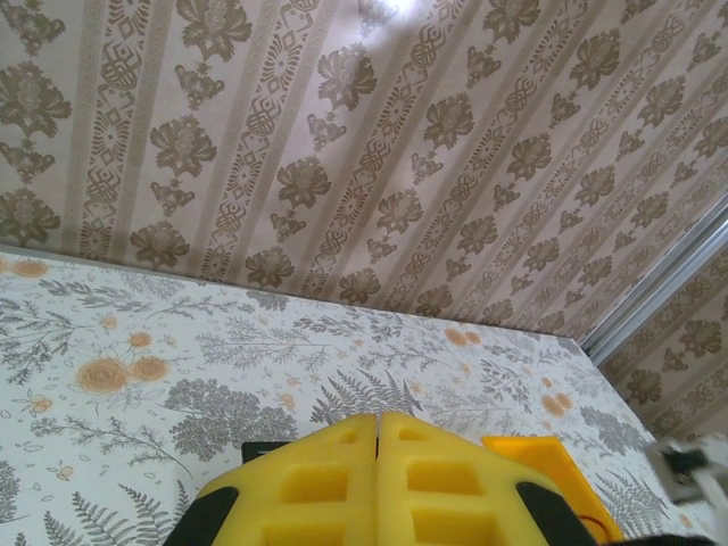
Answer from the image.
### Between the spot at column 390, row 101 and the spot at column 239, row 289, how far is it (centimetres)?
approx. 30.4 cm

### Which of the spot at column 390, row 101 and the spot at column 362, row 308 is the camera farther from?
the spot at column 362, row 308

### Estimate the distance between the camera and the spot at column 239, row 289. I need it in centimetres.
approx. 58.7 cm

